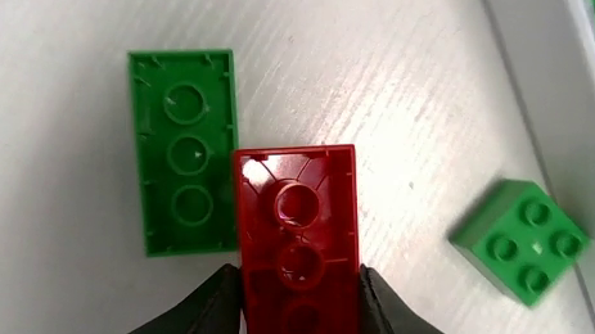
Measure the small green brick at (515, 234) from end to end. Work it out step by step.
Real size: about 3.5 cm
Endpoints: (484, 204), (559, 277)
Apparent size = sqrt((559 - 484)^2 + (277 - 204)^2) = 105 px
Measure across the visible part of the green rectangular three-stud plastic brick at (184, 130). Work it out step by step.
Real size: about 6.3 cm
Endpoints: (180, 52), (191, 252)
Apparent size = sqrt((191 - 180)^2 + (252 - 52)^2) = 200 px
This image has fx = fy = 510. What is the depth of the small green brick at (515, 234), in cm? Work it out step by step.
Distance from the camera = focal length * real size / apparent size = 510 * 3.5 / 105 = 17.0 cm
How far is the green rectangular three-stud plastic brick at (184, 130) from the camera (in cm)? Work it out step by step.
Distance from the camera = focal length * real size / apparent size = 510 * 6.3 / 200 = 16.1 cm
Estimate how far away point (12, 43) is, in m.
0.16
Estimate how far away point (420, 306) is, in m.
0.19
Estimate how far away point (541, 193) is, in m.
0.17
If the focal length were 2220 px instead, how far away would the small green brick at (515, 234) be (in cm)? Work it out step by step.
Distance from the camera = focal length * real size / apparent size = 2220 * 3.5 / 105 = 74.0 cm
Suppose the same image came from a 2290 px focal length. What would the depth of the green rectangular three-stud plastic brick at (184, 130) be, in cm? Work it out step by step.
Distance from the camera = focal length * real size / apparent size = 2290 * 6.3 / 200 = 72.1 cm
